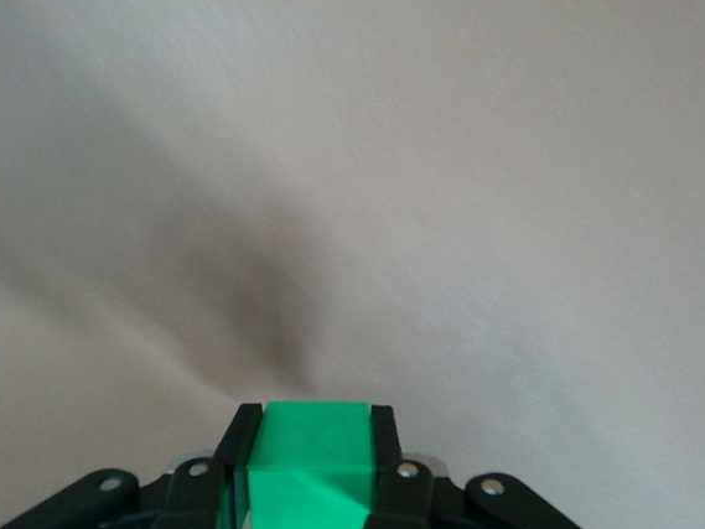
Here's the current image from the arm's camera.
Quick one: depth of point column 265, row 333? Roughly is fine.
I'd estimate 19 cm.
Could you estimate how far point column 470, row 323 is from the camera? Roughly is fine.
Around 20 cm.
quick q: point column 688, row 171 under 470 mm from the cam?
yes
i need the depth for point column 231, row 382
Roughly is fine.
That's 20 cm.
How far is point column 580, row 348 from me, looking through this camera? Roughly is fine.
I'd say 21 cm.
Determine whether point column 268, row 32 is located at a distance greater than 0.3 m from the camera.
no
